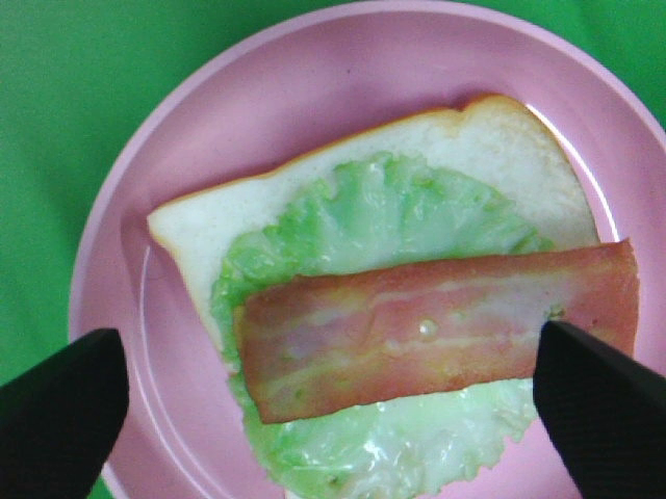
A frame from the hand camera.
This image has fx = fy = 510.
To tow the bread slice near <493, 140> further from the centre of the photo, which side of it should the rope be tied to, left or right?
right
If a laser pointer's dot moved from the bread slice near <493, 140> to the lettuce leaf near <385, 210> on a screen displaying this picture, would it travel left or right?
left
